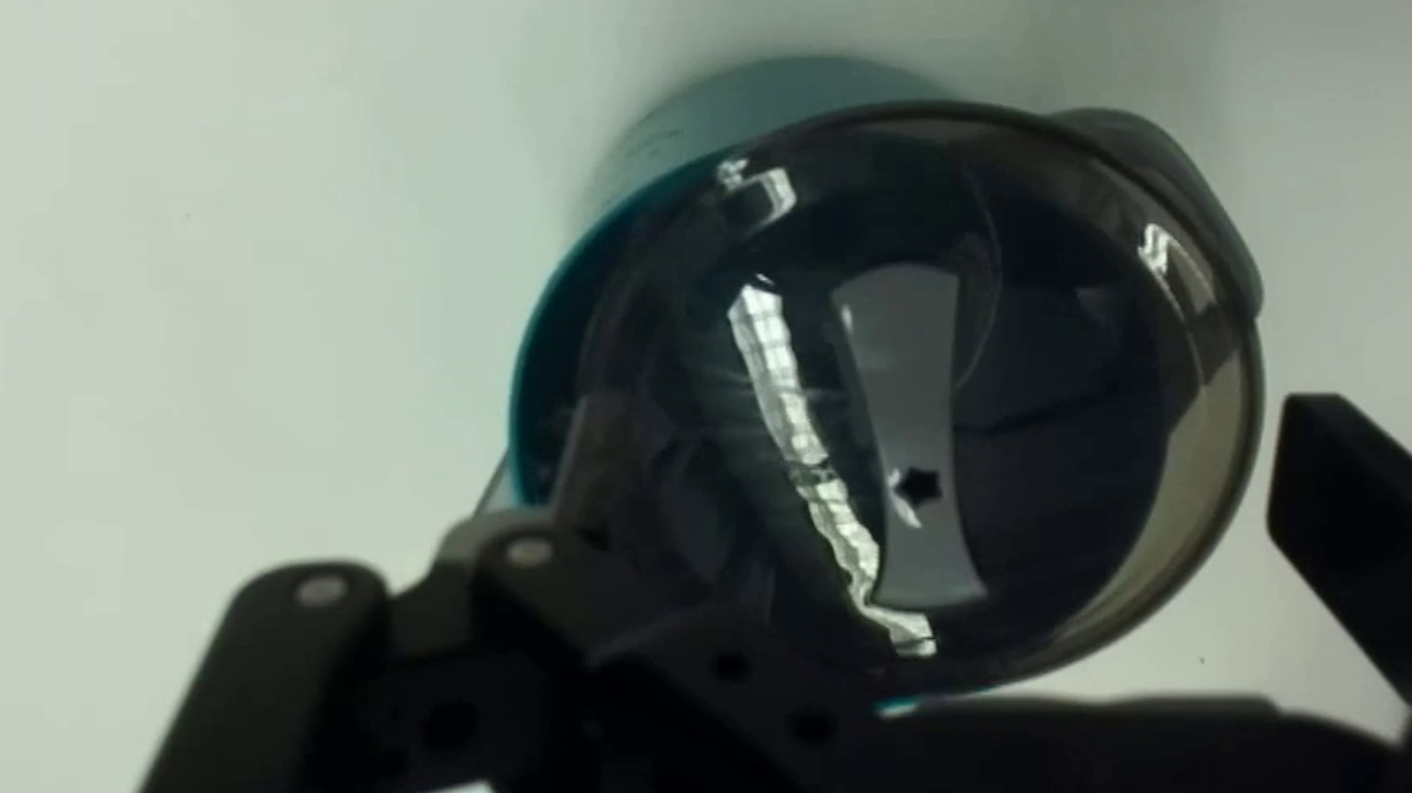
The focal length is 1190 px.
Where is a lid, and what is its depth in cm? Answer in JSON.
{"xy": [922, 345], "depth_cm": 18.2}
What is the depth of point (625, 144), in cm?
26.3
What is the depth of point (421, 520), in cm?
30.6
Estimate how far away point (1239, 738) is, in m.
0.092
